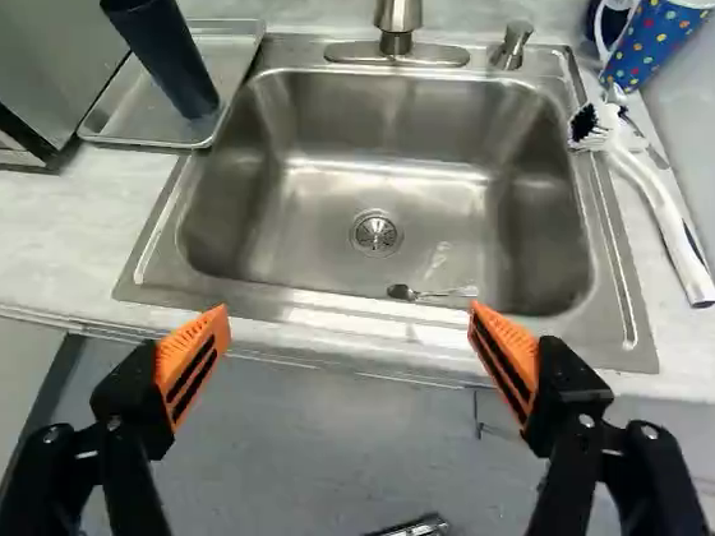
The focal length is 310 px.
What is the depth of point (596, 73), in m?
0.51
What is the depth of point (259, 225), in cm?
62.3
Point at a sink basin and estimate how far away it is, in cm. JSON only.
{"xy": [350, 181], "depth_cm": 68.7}
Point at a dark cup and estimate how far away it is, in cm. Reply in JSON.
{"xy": [143, 9], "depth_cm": 35.2}
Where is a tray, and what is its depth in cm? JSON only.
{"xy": [132, 114], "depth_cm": 52.1}
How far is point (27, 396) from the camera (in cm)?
104.8
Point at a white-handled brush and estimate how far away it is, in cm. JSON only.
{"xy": [596, 124], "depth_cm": 39.1}
